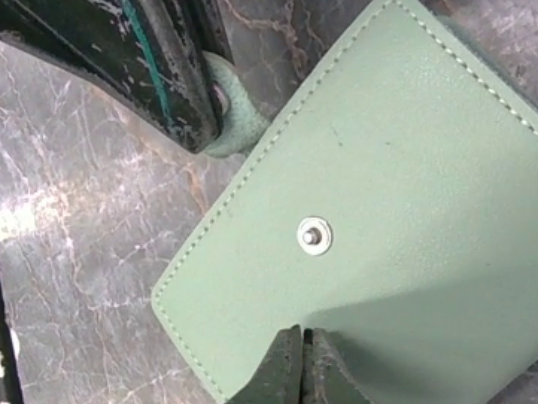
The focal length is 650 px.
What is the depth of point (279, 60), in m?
0.172
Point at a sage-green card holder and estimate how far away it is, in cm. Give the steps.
Location: (421, 228)
Opposite edges: (256, 144), (513, 378)
Size in pixels = √((513 − 256)² + (378 − 144)²) = 348 px
Actual size ≈ 7.8 cm
Distance = focal length × actual size ÷ size in pixels = 650 × 7.8 ÷ 348 = 14.6 cm
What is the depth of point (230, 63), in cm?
14.6
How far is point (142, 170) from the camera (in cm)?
19.5
